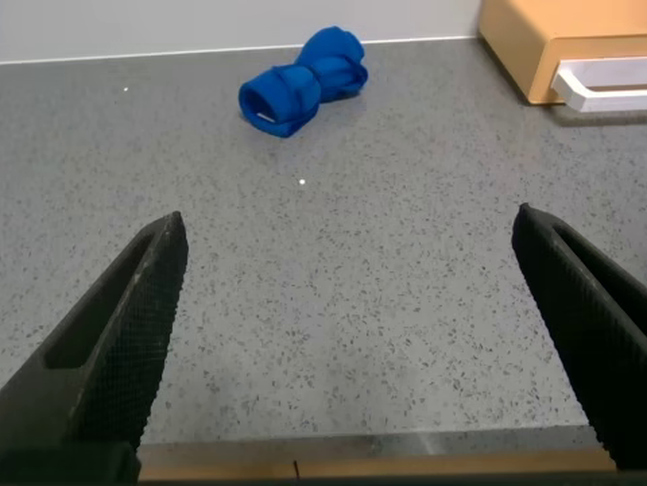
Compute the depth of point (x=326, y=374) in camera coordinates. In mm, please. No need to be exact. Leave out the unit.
280
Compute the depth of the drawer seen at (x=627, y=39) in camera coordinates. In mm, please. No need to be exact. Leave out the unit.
446
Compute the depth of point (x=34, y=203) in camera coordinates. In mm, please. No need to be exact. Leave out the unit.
406
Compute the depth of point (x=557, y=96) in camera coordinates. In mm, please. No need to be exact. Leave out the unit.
488
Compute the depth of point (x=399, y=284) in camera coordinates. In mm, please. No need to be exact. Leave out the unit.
330
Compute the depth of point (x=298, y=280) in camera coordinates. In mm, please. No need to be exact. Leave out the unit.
334
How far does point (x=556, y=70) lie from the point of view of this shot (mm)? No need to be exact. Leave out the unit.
467
